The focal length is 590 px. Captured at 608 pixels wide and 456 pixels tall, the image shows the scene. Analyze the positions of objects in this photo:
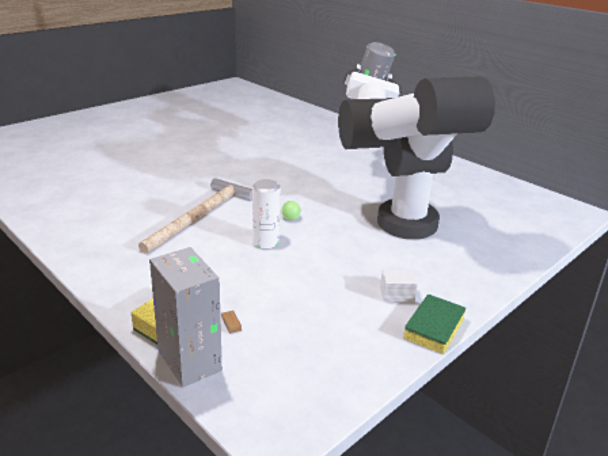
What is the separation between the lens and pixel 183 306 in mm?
786

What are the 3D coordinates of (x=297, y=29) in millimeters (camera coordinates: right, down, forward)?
(-20, -657, 1903)

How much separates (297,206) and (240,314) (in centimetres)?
33.8

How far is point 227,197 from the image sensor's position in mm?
1338

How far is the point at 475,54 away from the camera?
1.48 metres

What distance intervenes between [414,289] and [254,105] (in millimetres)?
1109

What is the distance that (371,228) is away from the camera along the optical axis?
1.26 metres

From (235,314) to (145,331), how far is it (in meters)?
0.15

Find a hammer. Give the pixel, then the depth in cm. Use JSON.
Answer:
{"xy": [196, 213], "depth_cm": 125.0}

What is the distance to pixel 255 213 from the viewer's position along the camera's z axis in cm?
114.1

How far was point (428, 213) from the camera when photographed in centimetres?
126.0

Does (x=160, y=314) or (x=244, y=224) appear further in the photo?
(x=244, y=224)

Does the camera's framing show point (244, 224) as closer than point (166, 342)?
No

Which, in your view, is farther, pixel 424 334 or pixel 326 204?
pixel 326 204

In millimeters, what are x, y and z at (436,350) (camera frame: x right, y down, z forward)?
(208, 192, 937)

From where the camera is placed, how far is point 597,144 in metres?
1.34

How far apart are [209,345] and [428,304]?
0.38 m

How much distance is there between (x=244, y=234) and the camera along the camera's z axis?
48.24 inches

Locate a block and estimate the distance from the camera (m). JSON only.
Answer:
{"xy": [398, 287], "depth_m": 1.028}

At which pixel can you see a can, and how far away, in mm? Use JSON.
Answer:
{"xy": [265, 213], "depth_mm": 1132}

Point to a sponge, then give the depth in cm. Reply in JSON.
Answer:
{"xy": [434, 323], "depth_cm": 95.9}
